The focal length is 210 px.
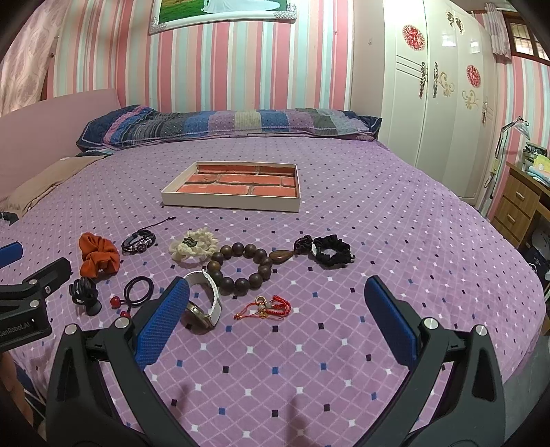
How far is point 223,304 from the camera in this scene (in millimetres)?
252

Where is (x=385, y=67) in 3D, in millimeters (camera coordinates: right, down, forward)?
(753, -1026, 1016)

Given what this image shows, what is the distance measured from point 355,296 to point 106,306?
0.36 meters

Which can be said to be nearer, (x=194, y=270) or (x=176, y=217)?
(x=194, y=270)

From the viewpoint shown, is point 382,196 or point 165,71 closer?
point 382,196

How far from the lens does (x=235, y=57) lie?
4.715 feet

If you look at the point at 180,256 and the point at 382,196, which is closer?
the point at 180,256

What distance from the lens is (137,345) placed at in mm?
55

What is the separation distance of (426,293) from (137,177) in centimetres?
88.6

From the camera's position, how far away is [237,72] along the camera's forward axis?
4.985 feet

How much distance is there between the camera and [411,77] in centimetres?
102.9

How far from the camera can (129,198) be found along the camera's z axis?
50.8cm

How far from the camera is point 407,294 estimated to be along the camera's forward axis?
25.5cm

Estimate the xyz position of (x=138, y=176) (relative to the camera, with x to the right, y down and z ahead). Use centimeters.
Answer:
(-50.4, -15.6, 65.6)

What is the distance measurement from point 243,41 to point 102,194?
171.2 cm

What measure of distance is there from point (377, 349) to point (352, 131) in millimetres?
1366

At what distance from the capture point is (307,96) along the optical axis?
5.454ft

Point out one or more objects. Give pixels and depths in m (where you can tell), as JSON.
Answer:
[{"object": "wooden bead bracelet", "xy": [241, 266]}, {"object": "bed", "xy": [378, 220], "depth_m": 0.436}, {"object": "striped pillow", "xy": [223, 124], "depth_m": 1.181}, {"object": "watch", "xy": [206, 303], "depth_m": 0.253}, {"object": "shallow tray", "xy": [230, 203], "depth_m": 0.463}]
